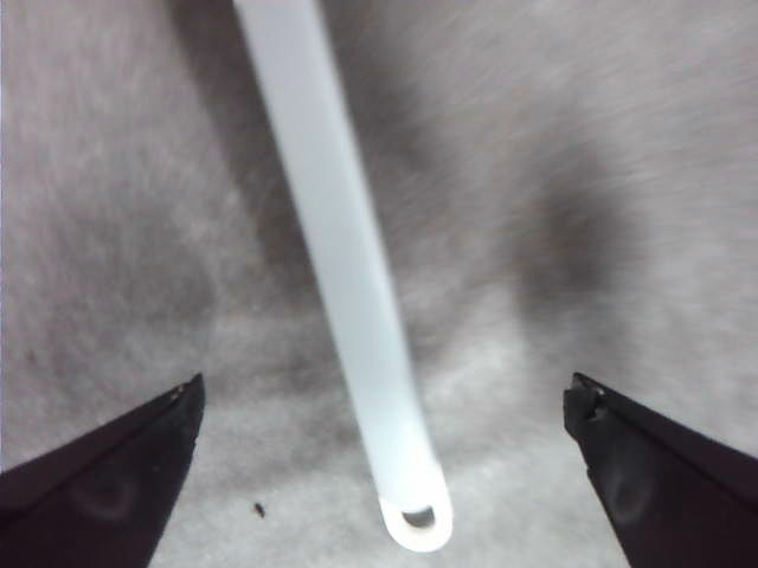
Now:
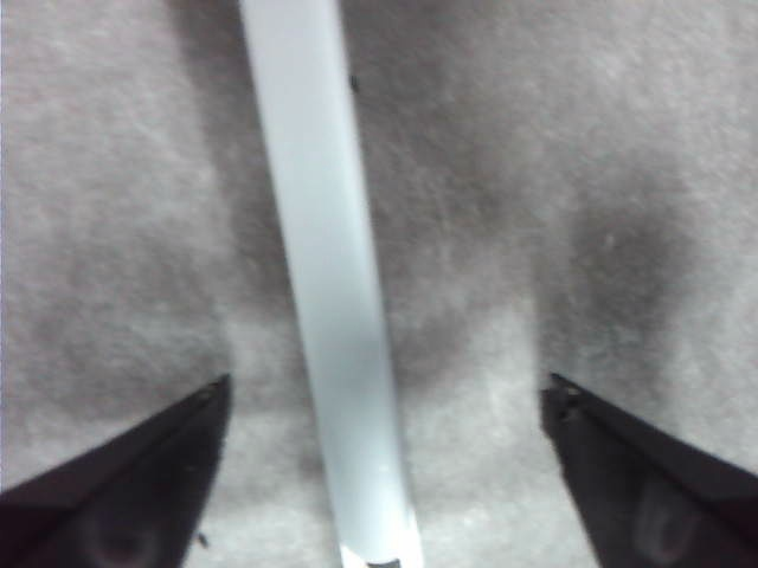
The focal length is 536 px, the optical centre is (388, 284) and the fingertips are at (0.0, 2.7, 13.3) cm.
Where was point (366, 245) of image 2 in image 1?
[376, 241]
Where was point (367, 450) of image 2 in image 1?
[397, 416]
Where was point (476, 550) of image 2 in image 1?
[497, 496]
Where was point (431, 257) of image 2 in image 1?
[431, 246]
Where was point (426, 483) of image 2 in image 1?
[447, 441]
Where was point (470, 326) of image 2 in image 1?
[468, 302]
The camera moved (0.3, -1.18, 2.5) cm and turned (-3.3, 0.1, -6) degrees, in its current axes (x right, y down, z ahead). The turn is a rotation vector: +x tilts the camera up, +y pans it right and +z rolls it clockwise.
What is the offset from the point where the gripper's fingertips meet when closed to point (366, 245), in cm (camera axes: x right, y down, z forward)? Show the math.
Match in image 1: (376, 241)
Lens distortion: small
Without the rotation = (376, 241) rotated by (3.3, -0.1, 6) degrees = (381, 209)
Disparity in y = 209 - 245 = -36 px
Pixels from centre = 209 - 284 = -75 px
Depth = (focal length × move down - pixels from centre × move ahead) / disparity = (536 × (-1.18) - (-75) × 2.5) / (-36) = (-632.48 - (-187.5)) / (-36) = -444.98 / (-36) = 12.4 cm
Right of the camera = (x - centre x) × depth / focal length = (366 - 388) × 12.4 / 536 = -0.5 cm
Down from the camera = (y - centre y) × depth / focal length = (245 - 284) × 12.4 / 536 = -0.9 cm
From the fingertips = (right, down, depth) - fingertips = (-0.5, -0.9, 12.4) - (0.0, 2.7, 13.3) = (-0.5, -3.6, -0.9) cm
Is that point where the fingertips would close? no
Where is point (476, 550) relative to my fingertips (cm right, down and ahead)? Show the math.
Match in image 1: (497, 496)
Lens distortion: small
Without the rotation = (497, 496) rotated by (3.3, -0.1, 6) degrees = (473, 471)
Disparity in y = 471 - 550 = -79 px
Pixels from centre = 471 - 284 = 187 px
Depth = (focal length × move down - pixels from centre × move ahead) / disparity = (536 × (-1.18) - 187 × 2.5) / (-79) = (-632.48 - 467.5) / (-79) = -1099.98 / (-79) = 13.9 cm
Right of the camera = (x - centre x) × depth / focal length = (476 - 388) × 13.9 / 536 = 2.3 cm
Down from the camera = (y - centre y) × depth / focal length = (550 - 284) × 13.9 / 536 = 6.9 cm
From the fingertips = (right, down, depth) - fingertips = (2.3, 6.9, 13.9) - (0.0, 2.7, 13.3) = (2.3, 4.2, 0.6) cm
Is that point where the fingertips would close? no
